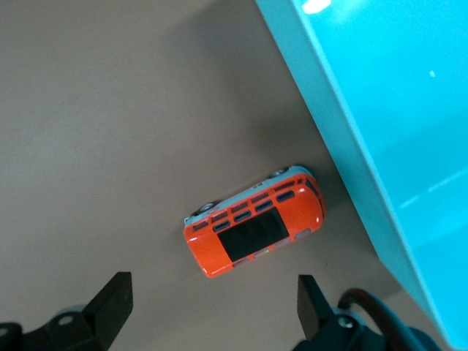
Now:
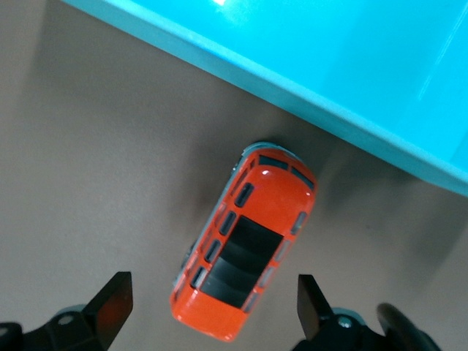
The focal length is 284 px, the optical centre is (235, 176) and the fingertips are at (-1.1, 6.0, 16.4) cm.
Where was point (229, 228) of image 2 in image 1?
[262, 209]
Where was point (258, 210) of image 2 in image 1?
[286, 210]
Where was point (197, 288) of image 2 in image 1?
[216, 232]
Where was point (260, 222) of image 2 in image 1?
[283, 218]
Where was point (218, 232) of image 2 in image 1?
[253, 207]
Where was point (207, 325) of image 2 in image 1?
[204, 257]
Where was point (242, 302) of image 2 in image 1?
[237, 258]
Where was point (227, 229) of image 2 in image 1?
[261, 209]
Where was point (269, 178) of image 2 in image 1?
[305, 195]
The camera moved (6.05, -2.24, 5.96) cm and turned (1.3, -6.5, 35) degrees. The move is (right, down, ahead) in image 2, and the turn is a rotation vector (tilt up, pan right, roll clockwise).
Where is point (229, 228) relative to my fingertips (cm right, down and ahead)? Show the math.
In image 1: (262, 209)
Lens distortion: small
With the camera's turn undone = (262, 209) rotated by (-1.3, 6.5, -35) degrees = (310, 184)
Shift in x = 310 - 229 = 81 px
Pixels from centre = 310 - 235 = 75 px
Depth = (focal length * move right - pixels from centre * move ahead) / shift = (284 * 6.05 - 75 * 5.96) / 81 = (1718.2 - 447) / 81 = 1271.2 / 81 = 15.7 cm
Right of the camera = (x - centre x) * depth / focal length = (229 - 235) * 15.7 / 284 = -0.3 cm
Down from the camera = (y - centre y) * depth / focal length = (228 - 176) * 15.7 / 284 = 2.9 cm
From the fingertips = (right, down, depth) - fingertips = (-0.3, 2.9, 15.7) - (-1.1, 6.0, 16.4) = (0.8, -3.1, -0.7) cm
Between the fingers? no
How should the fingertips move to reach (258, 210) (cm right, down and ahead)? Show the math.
In image 1: (286, 210)
Lens distortion: small
With the camera's turn undone = (286, 210) rotated by (-1.3, 6.5, -35) degrees = (331, 171)
Shift in x = 331 - 258 = 73 px
Pixels from centre = 331 - 235 = 96 px
Depth = (focal length * move right - pixels from centre * move ahead) / shift = (284 * 6.05 - 96 * 5.96) / 73 = (1718.2 - 572.16) / 73 = 1146.04 / 73 = 15.7 cm
Right of the camera = (x - centre x) * depth / focal length = (258 - 235) * 15.7 / 284 = 1.3 cm
Down from the camera = (y - centre y) * depth / focal length = (210 - 176) * 15.7 / 284 = 1.9 cm
From the fingertips = (right, down, depth) - fingertips = (1.3, 1.9, 15.7) - (-1.1, 6.0, 16.4) = (2.4, -4.1, -0.7) cm
Between the fingers? no
